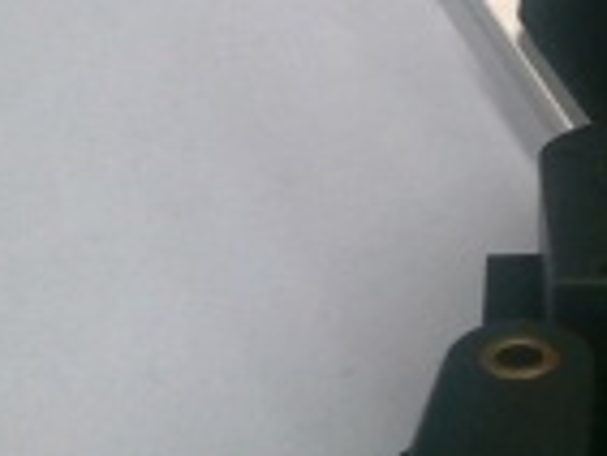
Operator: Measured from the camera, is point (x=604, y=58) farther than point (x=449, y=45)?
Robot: no
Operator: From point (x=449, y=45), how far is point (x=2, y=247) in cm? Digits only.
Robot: 6.0
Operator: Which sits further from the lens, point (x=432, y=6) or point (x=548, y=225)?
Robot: point (x=432, y=6)
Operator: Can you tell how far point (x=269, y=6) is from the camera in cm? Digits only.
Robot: 13.3
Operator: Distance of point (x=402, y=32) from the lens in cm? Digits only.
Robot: 12.8
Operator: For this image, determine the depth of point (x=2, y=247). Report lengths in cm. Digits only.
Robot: 12.3
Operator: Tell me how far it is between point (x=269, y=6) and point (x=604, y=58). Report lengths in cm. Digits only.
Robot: 5.0
